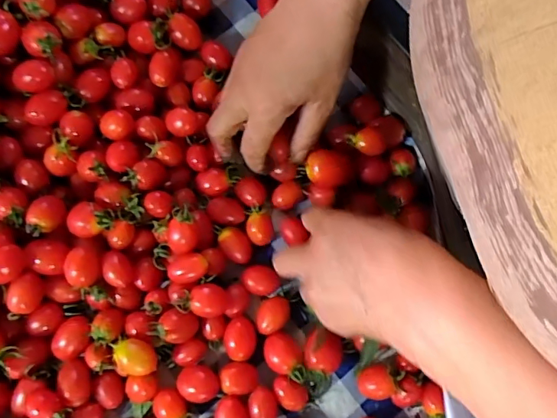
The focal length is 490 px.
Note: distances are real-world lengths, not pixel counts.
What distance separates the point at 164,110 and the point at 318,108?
0.14 metres

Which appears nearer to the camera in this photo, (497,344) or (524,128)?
(524,128)

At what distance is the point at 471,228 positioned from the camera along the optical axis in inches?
8.68

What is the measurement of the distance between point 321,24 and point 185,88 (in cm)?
14.3

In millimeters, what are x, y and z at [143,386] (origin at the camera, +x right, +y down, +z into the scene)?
(-98, 128, 351)

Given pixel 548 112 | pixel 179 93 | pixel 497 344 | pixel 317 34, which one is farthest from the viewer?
pixel 179 93

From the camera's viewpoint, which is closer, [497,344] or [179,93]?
[497,344]

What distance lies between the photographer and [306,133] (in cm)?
36.3

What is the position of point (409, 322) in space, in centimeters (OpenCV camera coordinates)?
(7.2, 6.2, 26.6)

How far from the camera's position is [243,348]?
36.7cm

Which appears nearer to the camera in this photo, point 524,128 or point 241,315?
point 524,128

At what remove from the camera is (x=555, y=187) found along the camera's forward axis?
17.2cm

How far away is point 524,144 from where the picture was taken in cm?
18.3

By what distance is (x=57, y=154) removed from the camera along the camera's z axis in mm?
371

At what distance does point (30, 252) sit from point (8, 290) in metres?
0.03

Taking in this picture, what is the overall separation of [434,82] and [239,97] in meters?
0.15

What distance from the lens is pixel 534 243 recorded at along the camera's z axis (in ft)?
0.59

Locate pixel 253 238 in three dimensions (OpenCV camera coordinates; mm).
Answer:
(-20, 23, 387)

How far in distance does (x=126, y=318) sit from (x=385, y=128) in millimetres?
255

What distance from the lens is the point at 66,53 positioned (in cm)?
38.6

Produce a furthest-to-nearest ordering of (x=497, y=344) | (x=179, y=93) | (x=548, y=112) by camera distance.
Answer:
(x=179, y=93) → (x=497, y=344) → (x=548, y=112)

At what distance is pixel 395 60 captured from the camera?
356 millimetres

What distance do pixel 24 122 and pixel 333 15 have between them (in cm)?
24.6
